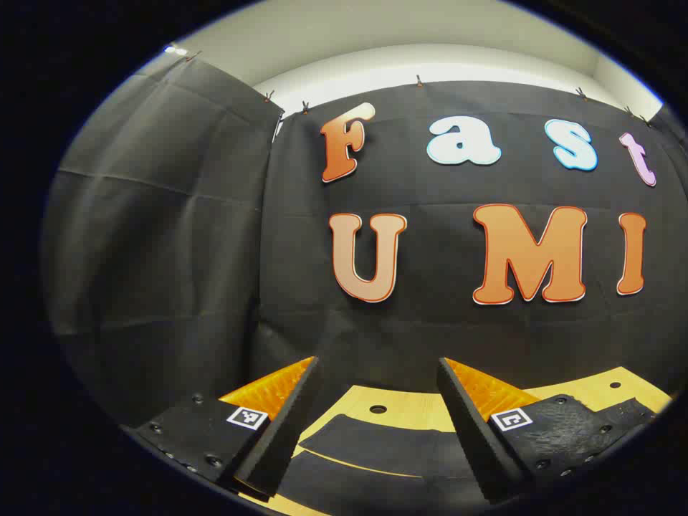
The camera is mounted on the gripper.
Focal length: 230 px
(1) Compare the spot at pixel (x=242, y=325) with the spot at pixel (x=536, y=366): which one is closer to the camera?
Solution: The spot at pixel (x=536, y=366)
(2) What's the camera depth reading for the spot at pixel (x=342, y=242) in metres? A rough figure will do.
Solution: 0.86 m
(3) Can you tell how far the spot at pixel (x=476, y=127) is from the camera in metres? A rough figure will do.
Solution: 0.58 m
(4) checking depth order, the spot at pixel (x=431, y=302) or the spot at pixel (x=480, y=293) nearer the camera?
Solution: The spot at pixel (x=480, y=293)
(5) Where along the depth axis is the spot at pixel (x=330, y=154), counting from the camera in metres? A rough figure will do.
Solution: 0.92 m
(6) What is the distance between the spot at pixel (x=476, y=127) and the spot at pixel (x=330, y=154), measured point to point in metres? A rough figure will do.
Solution: 0.62 m
